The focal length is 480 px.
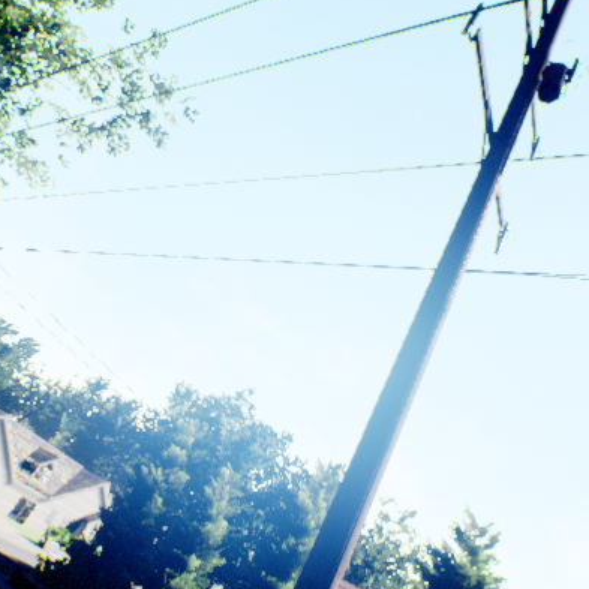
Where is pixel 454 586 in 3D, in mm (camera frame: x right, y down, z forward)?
(5350, 9841, 15580)

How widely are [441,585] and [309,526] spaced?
17.6ft

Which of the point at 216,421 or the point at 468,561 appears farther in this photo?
the point at 216,421

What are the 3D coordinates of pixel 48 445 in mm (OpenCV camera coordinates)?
(-28379, 17650, 53338)

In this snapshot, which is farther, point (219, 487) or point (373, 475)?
point (219, 487)

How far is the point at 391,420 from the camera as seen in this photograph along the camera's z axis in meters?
2.97

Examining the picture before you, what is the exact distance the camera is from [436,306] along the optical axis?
3480 millimetres

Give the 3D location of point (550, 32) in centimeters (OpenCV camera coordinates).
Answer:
(287, -291, 570)

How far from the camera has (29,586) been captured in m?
20.6

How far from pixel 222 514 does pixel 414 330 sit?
2047 cm

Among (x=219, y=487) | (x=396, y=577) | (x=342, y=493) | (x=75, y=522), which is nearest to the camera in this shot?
(x=342, y=493)

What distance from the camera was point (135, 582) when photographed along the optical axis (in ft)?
72.5

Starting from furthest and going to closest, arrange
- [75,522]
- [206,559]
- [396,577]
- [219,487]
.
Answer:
[75,522], [396,577], [219,487], [206,559]

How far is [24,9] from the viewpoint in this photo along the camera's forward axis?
55.4ft

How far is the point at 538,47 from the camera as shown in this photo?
18.2 feet

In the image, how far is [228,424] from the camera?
29.7m

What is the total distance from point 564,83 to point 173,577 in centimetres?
2192

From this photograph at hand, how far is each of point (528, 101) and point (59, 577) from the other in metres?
25.0

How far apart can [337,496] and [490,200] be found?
111 inches

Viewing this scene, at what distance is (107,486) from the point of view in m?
54.5

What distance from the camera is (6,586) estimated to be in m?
20.3

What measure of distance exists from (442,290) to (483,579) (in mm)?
16045

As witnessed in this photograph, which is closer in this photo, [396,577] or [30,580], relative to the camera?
[30,580]
